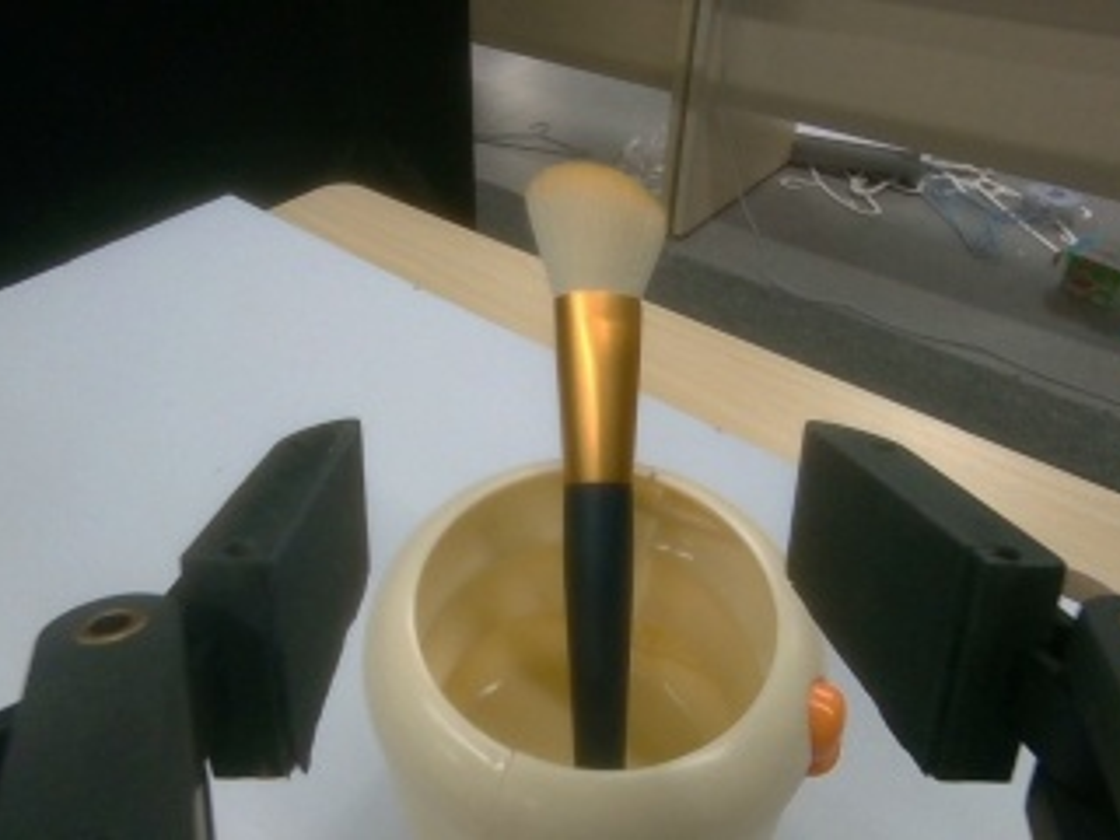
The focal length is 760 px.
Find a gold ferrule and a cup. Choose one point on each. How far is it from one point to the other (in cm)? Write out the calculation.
Gold ferrule: at (596, 313), depth ≈ 18.7 cm
Cup: at (467, 631), depth ≈ 22.5 cm
Difference across the image ≈ 9.5 cm
Depth difference = 22.5 − 18.7 = 3.8 cm
Distance = √(difference across the image² + depth difference²) = √(9.5² + 3.8²) = 10.2 cm
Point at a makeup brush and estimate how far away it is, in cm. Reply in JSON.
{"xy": [596, 215], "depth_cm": 18.2}
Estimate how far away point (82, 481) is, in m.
0.34
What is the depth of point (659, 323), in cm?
45.1
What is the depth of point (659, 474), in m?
0.20
